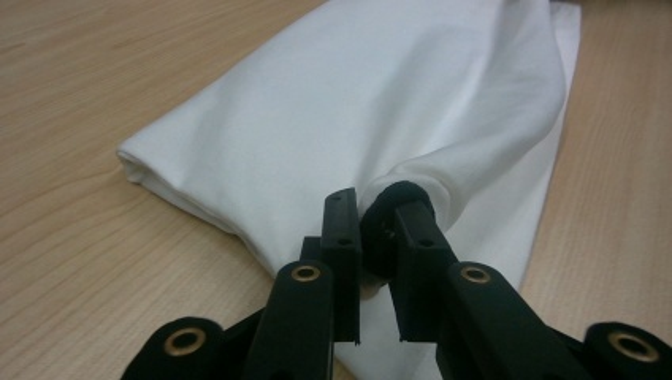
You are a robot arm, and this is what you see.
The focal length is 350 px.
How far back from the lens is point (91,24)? I'd estimate 0.267 metres.
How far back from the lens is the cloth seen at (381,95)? I'd estimate 0.194 metres.
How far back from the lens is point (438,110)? I'd estimate 0.186 metres.
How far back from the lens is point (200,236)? I'd estimate 0.146 metres.
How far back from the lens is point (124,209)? I'd estimate 0.155 metres.
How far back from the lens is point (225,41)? I'd estimate 0.257 metres.
